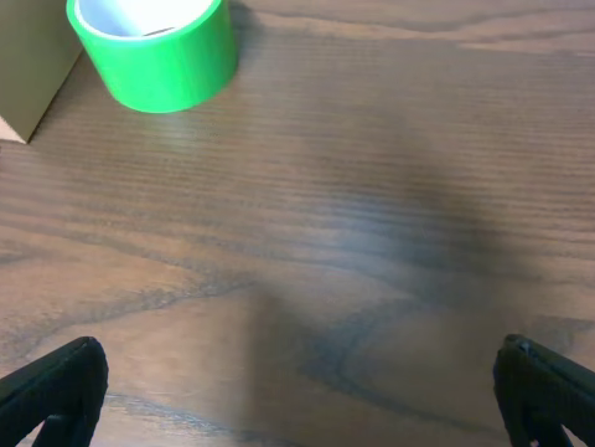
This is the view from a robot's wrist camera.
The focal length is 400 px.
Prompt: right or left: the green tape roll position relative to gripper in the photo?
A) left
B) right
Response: A

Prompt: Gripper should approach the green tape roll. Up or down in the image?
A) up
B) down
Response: A

